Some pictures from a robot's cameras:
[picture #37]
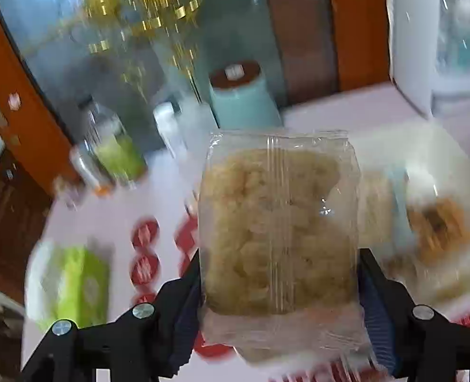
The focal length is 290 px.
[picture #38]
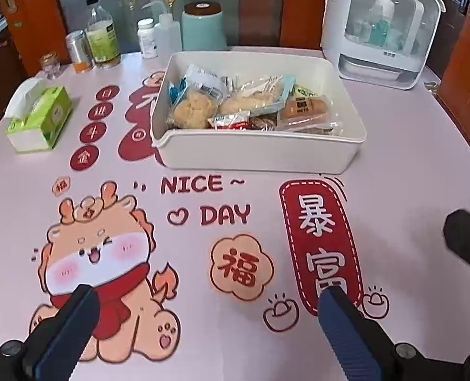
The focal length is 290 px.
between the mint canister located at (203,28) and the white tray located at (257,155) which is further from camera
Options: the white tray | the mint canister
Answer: the mint canister
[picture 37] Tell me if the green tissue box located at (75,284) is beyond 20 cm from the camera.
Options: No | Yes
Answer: Yes
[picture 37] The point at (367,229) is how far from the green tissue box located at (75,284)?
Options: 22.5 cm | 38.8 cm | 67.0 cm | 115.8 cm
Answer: 38.8 cm
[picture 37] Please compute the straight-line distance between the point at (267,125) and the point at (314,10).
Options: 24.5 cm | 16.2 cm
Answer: 24.5 cm
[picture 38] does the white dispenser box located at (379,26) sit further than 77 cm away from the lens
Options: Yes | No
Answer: No
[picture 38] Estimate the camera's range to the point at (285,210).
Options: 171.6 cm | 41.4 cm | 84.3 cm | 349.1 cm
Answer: 41.4 cm
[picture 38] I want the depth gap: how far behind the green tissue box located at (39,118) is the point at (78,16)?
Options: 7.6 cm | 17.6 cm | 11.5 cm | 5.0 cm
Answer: 17.6 cm
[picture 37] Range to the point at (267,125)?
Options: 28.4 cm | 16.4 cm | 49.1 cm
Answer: 49.1 cm
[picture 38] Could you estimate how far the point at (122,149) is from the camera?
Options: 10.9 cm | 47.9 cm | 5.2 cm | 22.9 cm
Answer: 47.9 cm
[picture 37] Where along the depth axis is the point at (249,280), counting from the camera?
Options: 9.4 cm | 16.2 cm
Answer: 9.4 cm
